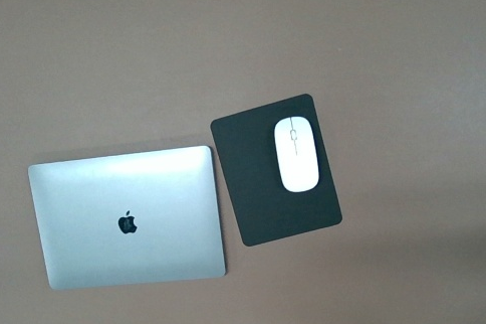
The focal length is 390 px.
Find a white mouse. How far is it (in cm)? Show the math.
Location: (293, 131)
Opposite edges: (290, 117), (302, 191)
Apparent size = √((302 - 290)² + (191 - 117)²) = 75 px
Physical size ≈ 11.3 cm
Depth = focal length · physical size / apparent size = 390 · 11.3 / 75 = 58.8 cm
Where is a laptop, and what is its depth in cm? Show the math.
Location: (131, 218)
Opposite edges: (40, 230), (218, 210)
Apparent size = √((218 - 40)² + (230 - 210)²) = 179 px
Physical size ≈ 30.5 cm
Depth = focal length · physical size / apparent size = 390 · 30.5 / 179 = 66.5 cm
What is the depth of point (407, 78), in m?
0.585
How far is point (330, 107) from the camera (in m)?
0.597
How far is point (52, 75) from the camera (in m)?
0.616
